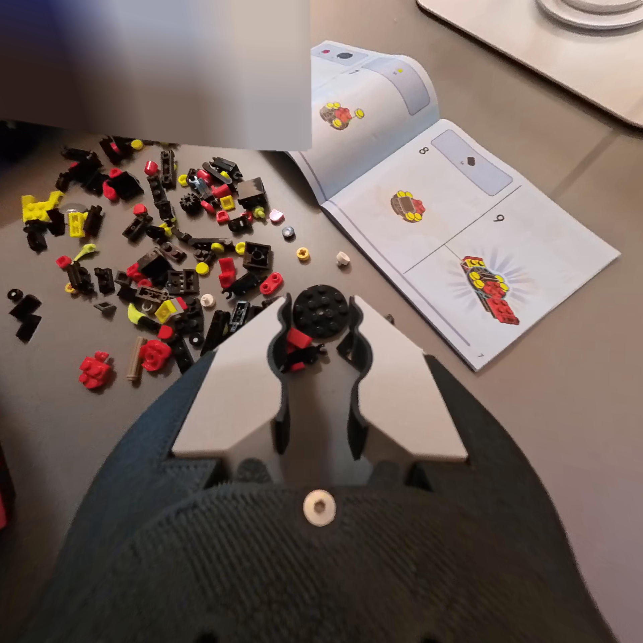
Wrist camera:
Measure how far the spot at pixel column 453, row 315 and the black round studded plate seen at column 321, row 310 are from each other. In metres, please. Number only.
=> 0.072
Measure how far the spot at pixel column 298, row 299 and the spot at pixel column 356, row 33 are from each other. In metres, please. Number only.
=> 0.233
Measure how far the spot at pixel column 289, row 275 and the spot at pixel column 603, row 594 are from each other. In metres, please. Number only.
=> 0.203
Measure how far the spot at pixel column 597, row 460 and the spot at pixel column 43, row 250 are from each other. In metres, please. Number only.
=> 0.350
